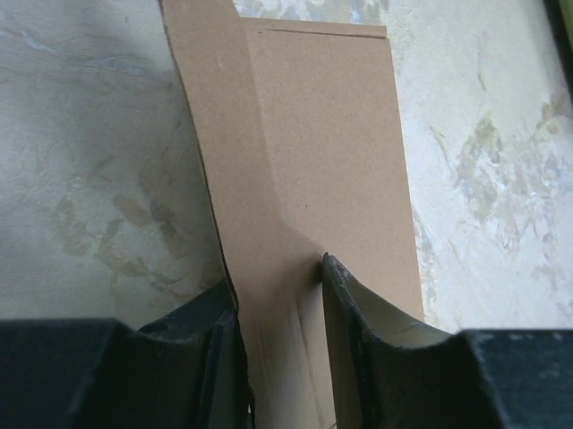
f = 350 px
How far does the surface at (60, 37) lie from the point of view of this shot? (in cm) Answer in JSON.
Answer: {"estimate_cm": 14.4}
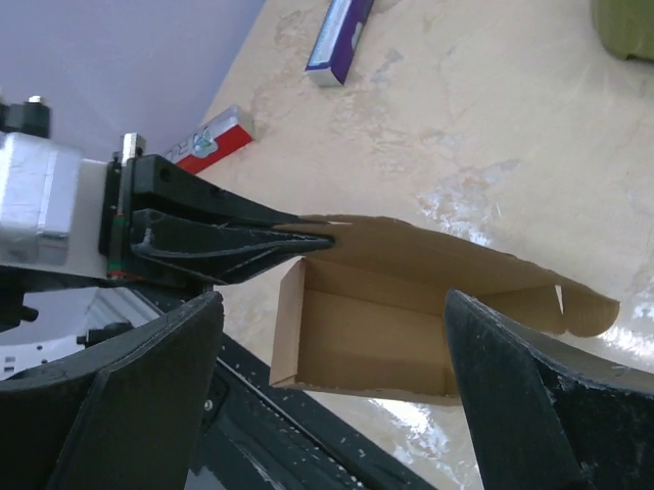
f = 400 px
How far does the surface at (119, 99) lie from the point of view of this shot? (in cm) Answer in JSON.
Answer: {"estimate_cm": 66.4}
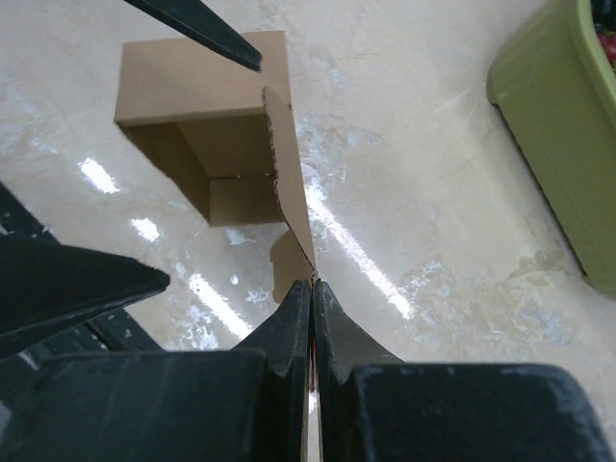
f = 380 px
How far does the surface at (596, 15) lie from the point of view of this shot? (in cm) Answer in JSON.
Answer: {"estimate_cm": 37.2}
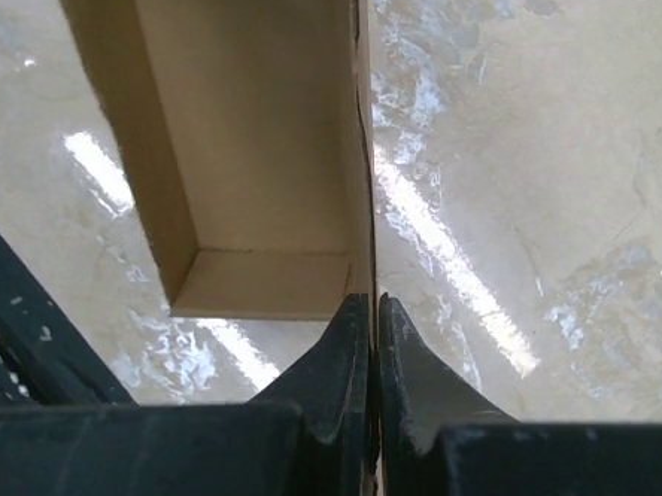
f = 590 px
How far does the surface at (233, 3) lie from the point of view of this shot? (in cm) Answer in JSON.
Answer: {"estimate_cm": 23.1}
